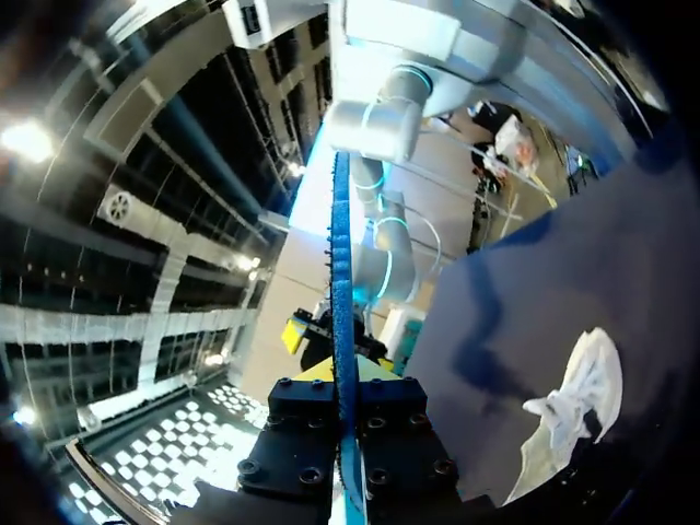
Let me know the depth of the insole at x=340, y=252. Use meters. Answer: 0.09 m.
Range to the point at x=253, y=221, in meters? Answer: 5.77 m.
How much farther off is the point at x=194, y=235 than the point at x=273, y=363, in meters? Answer: 1.59 m.
Compute the norm of the vector from the insole at x=340, y=252 to the point at x=397, y=343. Use meters. Answer: 1.88 m.
How much distance separates the camera from the point at x=397, y=343, in meters? Answer: 1.80 m.
